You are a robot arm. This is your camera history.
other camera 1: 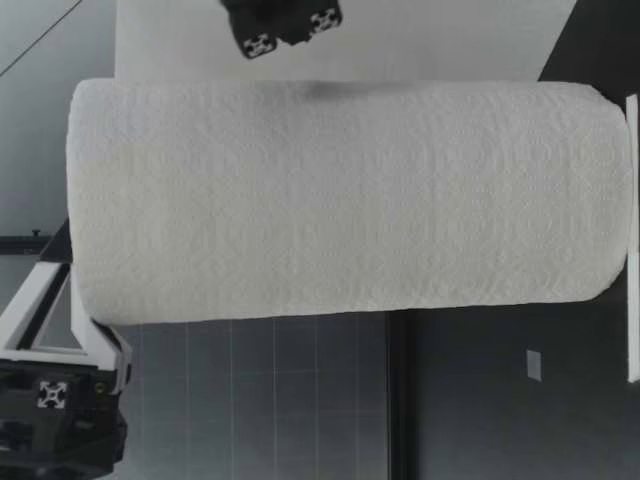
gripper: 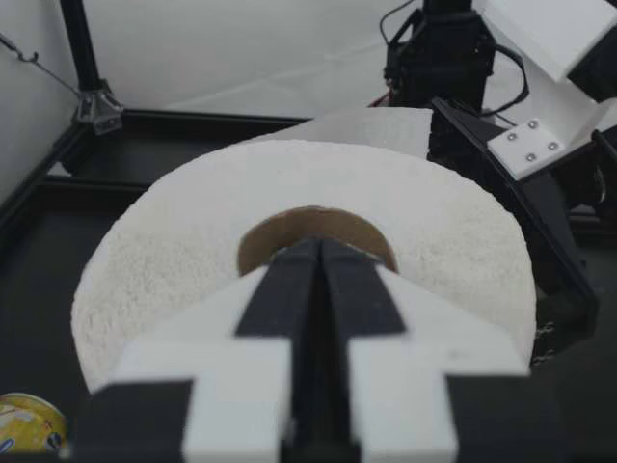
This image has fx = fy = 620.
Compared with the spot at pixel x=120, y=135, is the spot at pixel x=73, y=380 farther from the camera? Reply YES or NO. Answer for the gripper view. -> NO.
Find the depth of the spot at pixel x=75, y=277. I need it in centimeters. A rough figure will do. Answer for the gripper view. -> 50 centimetres.
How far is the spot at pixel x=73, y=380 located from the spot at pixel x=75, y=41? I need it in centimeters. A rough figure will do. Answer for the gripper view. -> 37 centimetres.
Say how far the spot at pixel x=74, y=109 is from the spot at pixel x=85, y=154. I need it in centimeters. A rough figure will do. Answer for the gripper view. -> 6 centimetres.
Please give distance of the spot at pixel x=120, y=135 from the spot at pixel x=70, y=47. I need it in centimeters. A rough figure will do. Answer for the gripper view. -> 10 centimetres.
